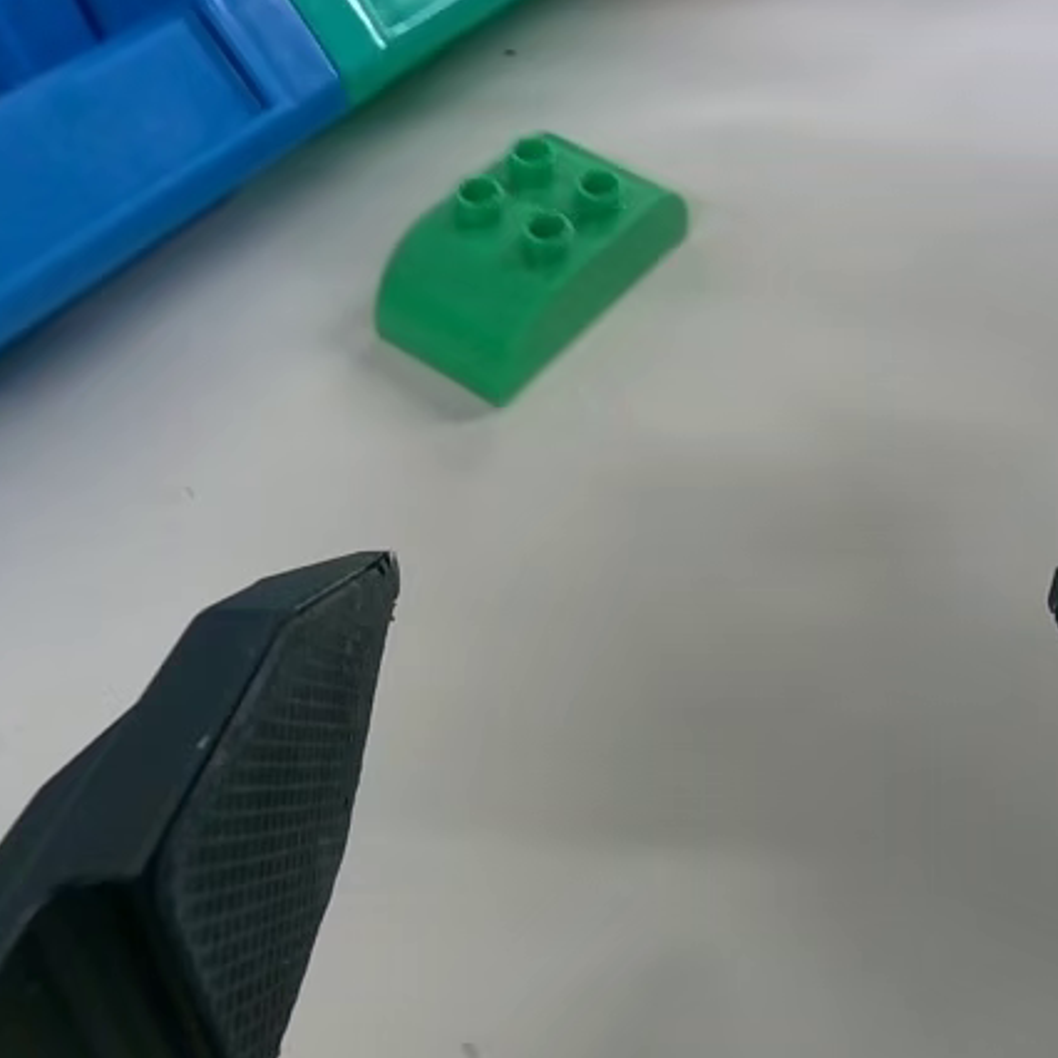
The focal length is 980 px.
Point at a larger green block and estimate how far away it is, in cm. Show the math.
Position in the image: (500, 276)
Endpoints: (414, 356), (619, 167)
Span in pixels = √((619 − 414)² + (356 − 167)²) = 279 px
Physical span ≈ 5.2 cm
Depth = focal length × physical span ÷ span in pixels = 980 × 5.2 ÷ 279 = 18.3 cm
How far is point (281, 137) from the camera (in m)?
0.17
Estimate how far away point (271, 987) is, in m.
0.07
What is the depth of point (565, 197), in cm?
18.4
